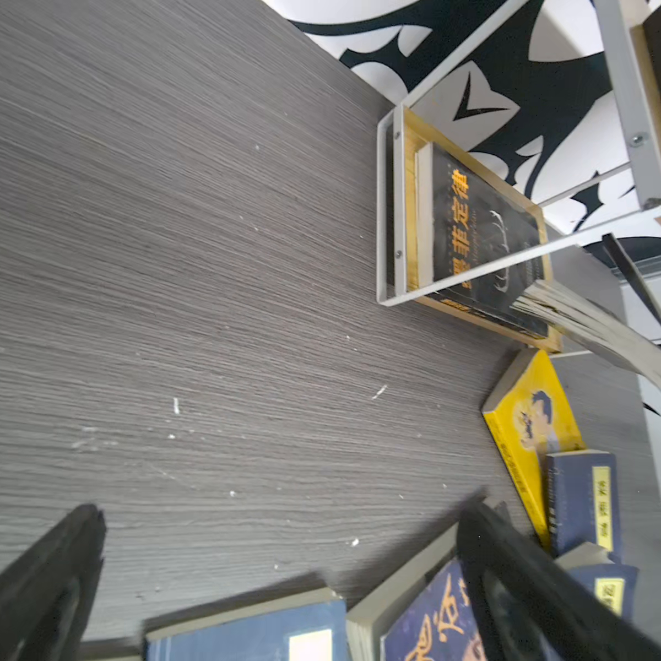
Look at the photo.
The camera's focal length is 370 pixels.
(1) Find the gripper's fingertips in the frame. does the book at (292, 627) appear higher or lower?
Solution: lower
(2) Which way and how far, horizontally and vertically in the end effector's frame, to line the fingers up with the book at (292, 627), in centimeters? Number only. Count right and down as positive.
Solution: (1.0, 18.4)
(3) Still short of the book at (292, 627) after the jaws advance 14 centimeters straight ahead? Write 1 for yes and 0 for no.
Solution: 0
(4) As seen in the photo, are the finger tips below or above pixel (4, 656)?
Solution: above
